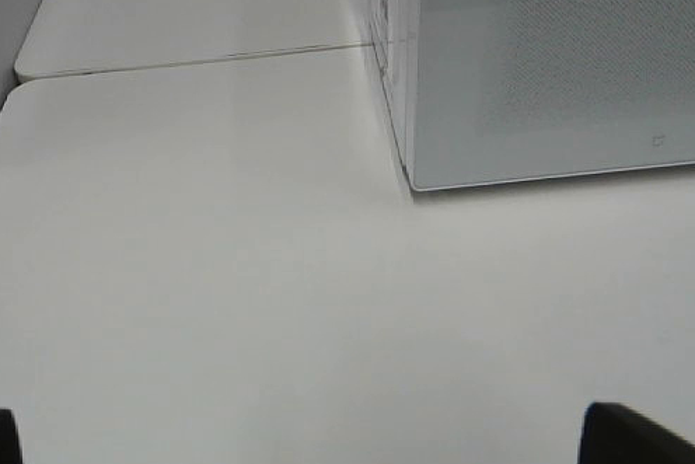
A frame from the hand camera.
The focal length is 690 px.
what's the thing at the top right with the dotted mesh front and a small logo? A white boxy appliance, probably a microwave
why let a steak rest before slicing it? Resting lets the juices settle back into the meat so less runs out when you cut it.
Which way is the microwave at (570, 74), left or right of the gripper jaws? right
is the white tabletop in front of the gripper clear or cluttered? It's clear, with nothing sitting on the open area in front.
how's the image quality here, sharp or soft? It's a bit soft and grainy, with dull, fairly even lighting.
